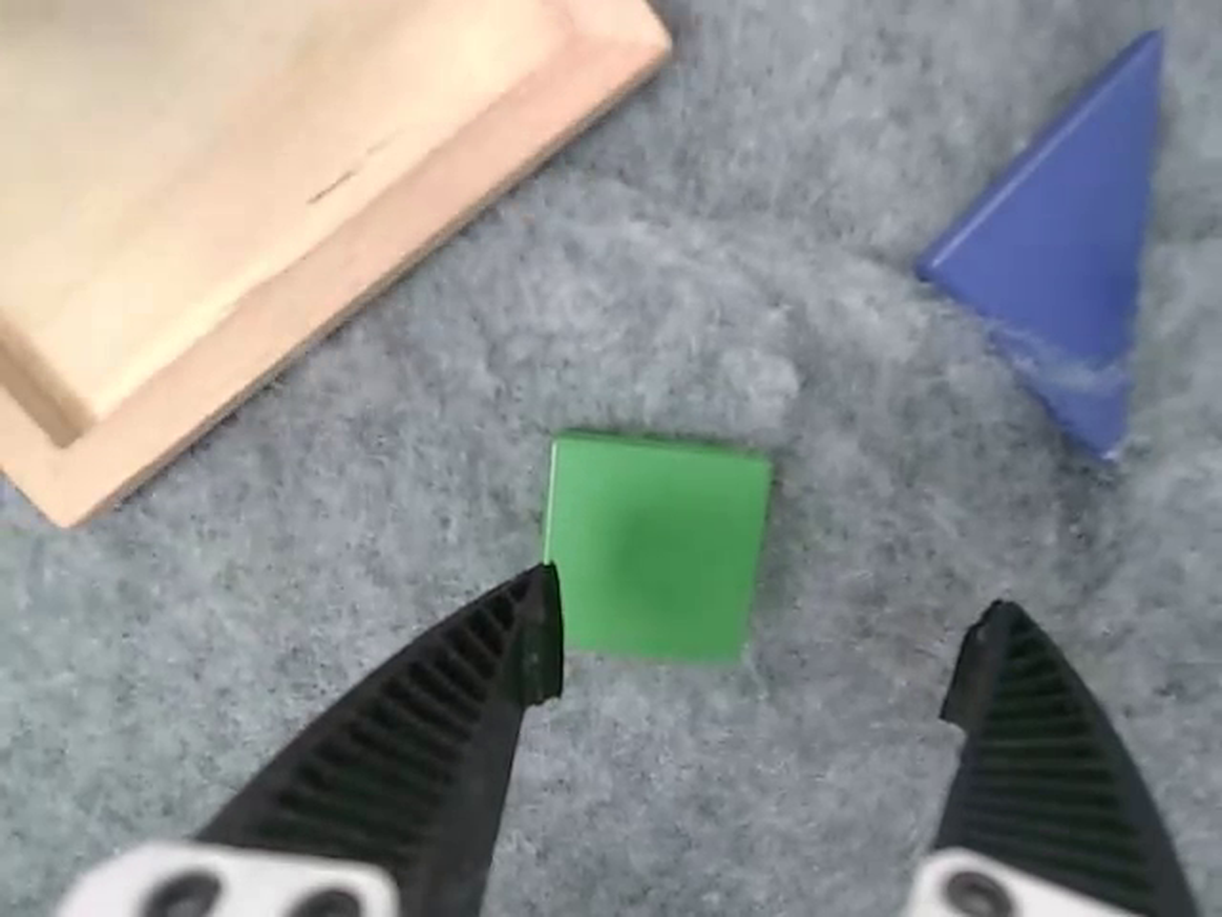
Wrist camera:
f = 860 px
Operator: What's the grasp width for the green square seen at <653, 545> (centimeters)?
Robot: 3.6 centimeters
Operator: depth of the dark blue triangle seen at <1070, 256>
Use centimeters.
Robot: 13.5 centimeters
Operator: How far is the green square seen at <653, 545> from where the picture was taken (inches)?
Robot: 5.6 inches
